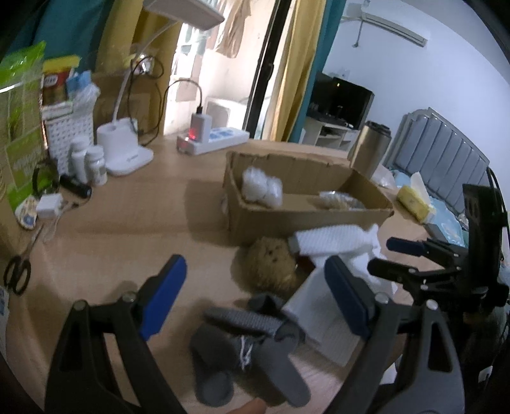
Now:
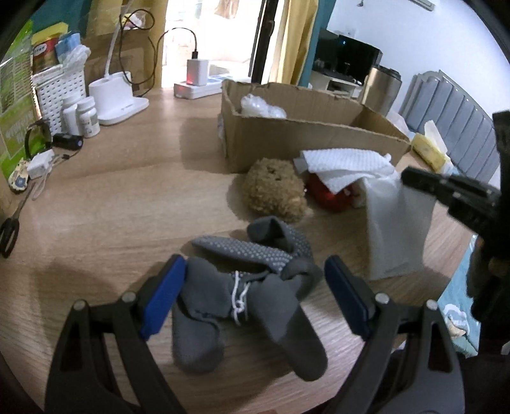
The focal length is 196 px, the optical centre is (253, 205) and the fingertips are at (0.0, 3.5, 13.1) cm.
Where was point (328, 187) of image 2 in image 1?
[315, 264]
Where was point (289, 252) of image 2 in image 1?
[280, 318]
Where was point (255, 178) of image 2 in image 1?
[255, 258]
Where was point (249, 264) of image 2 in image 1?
[251, 331]
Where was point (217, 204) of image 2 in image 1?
[222, 277]
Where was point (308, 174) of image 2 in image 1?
[299, 255]
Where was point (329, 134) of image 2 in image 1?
[319, 217]
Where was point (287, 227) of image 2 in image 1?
[279, 301]
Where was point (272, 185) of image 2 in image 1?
[269, 266]
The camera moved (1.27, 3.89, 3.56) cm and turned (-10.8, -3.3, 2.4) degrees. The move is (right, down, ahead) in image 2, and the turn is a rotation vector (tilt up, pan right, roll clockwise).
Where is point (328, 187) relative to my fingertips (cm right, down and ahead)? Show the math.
In image 1: (315, 264)
Lens distortion: too large to triangulate
Estimated depth ~ 16.1 cm
Right of the camera ~ 6.5 cm
Down from the camera ~ -1.6 cm
Offset = (right, down, depth) - fingertips = (6.5, -1.6, 16.1) - (0.0, 3.5, 13.1) = (6.5, -5.1, 3.0) cm
Is that point where the fingertips would close? no
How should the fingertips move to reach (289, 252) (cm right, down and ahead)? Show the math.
In image 1: (280, 318)
Lens distortion: too large to triangulate
Estimated depth ~ 12.5 cm
Right of the camera = (x - centre x) * depth / focal length = (289 - 253) * 12.5 / 196 = 2.3 cm
Down from the camera = (y - centre y) * depth / focal length = (252 - 205) * 12.5 / 196 = 3.0 cm
Offset = (right, down, depth) - fingertips = (2.3, 3.0, 12.5) - (0.0, 3.5, 13.1) = (2.3, -0.5, -0.6) cm
Is that point where the fingertips would close? maybe
